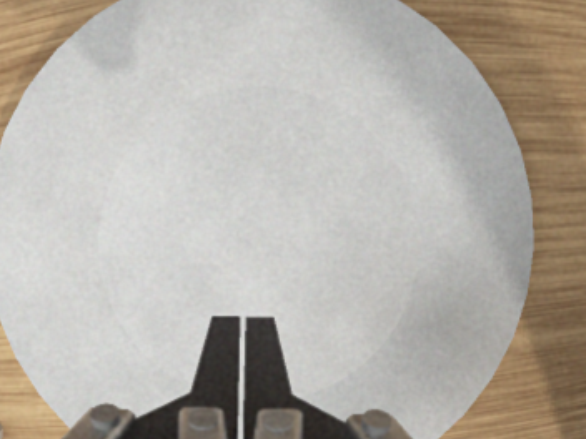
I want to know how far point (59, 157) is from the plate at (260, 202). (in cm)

Roughly 9.3 centimeters

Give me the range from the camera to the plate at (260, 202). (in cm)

Roughly 22.4 centimeters

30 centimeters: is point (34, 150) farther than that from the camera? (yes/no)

No

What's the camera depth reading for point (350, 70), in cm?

Roughly 21.5 centimeters

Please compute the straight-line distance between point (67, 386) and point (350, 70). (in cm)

Roughly 19.7 centimeters

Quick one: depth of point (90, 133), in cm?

Roughly 21.1 centimeters

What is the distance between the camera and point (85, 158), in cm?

Roughly 21.3 centimeters

